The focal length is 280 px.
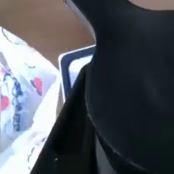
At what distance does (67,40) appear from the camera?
1.535ft

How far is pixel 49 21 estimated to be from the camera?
0.505m

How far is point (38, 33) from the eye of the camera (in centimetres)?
50.1

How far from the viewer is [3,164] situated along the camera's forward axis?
338 mm

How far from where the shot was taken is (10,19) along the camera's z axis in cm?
54.7

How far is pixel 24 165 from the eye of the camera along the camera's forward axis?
35.8 centimetres

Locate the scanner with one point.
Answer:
[73,72]
